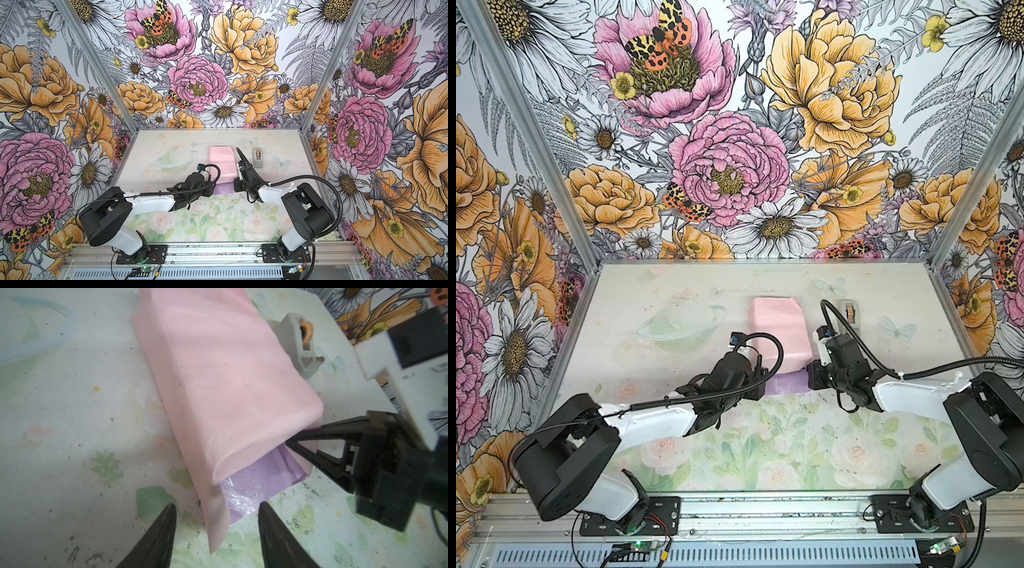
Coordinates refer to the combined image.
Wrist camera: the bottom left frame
**Closer to the jaws, the tape dispenser near [294, 343] or is it the paper near [225, 380]? Reply in plain English.**
Between the tape dispenser near [294, 343] and the paper near [225, 380], my fingertips are closest to the paper.

